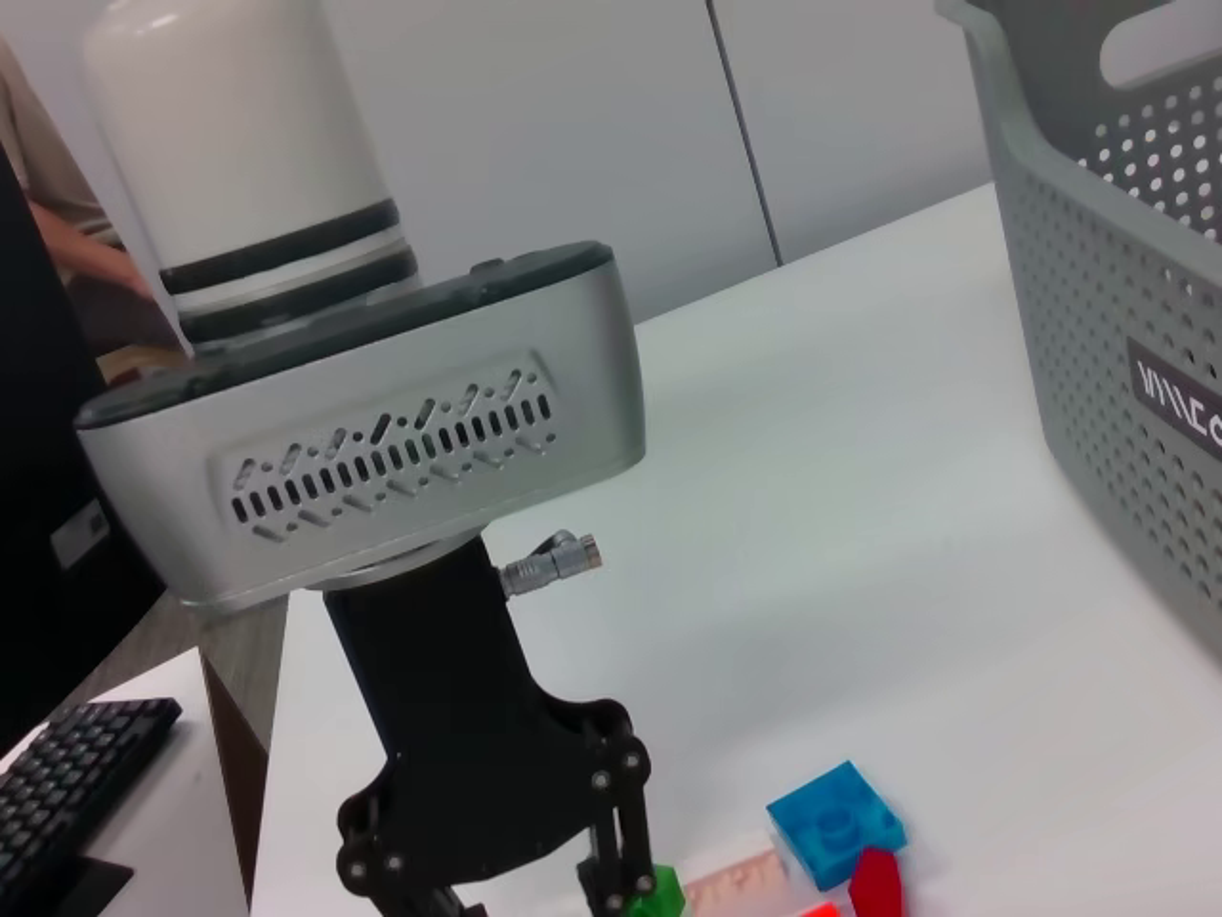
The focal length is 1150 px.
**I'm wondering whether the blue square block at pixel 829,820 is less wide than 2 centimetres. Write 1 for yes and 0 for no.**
0

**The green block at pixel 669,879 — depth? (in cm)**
35.9 centimetres

